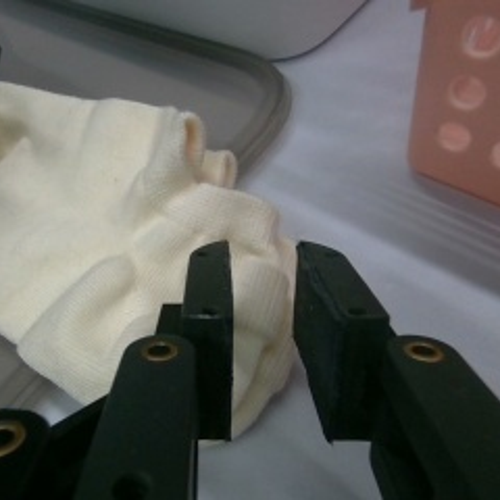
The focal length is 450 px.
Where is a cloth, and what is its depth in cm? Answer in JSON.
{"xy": [51, 234], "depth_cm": 13.4}
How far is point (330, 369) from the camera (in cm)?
7.6
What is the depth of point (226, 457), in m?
0.112
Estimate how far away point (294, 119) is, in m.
0.175
